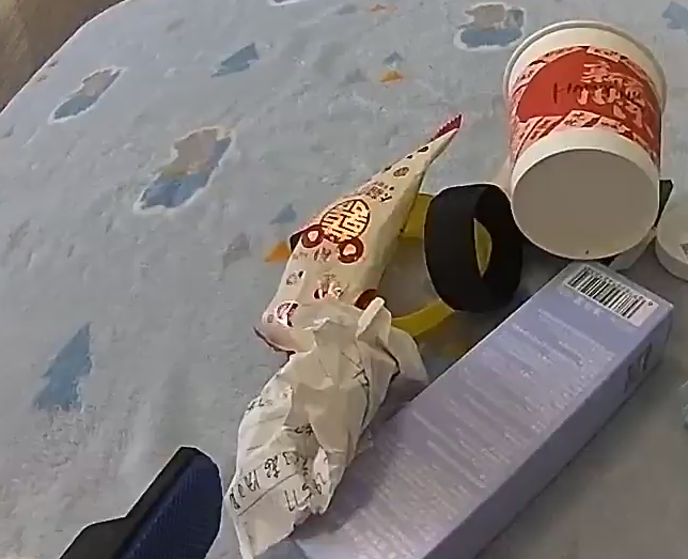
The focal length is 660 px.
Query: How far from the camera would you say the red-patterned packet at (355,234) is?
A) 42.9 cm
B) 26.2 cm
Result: B
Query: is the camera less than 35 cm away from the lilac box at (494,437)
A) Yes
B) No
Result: A
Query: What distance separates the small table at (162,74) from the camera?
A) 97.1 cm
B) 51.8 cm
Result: B
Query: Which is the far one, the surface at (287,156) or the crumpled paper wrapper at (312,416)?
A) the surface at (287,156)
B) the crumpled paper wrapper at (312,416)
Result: A
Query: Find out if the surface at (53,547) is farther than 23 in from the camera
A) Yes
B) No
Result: B
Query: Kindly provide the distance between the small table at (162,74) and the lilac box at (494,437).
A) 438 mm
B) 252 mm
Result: A
